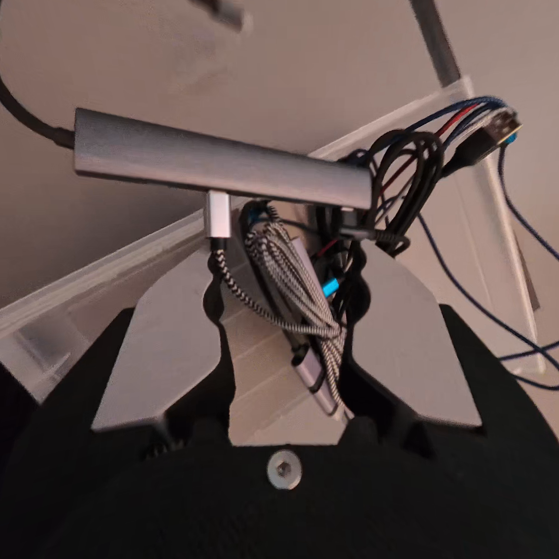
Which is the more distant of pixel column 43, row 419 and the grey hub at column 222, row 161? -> the grey hub at column 222, row 161
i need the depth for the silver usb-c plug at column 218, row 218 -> approx. 12 cm
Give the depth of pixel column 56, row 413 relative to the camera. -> approx. 7 cm
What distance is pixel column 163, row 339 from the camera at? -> approx. 8 cm
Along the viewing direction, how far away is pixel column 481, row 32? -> approx. 26 cm
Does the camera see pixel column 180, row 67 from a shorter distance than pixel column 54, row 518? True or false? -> false
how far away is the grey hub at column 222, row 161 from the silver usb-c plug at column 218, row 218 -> approx. 2 cm
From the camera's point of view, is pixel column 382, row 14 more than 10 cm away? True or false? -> true
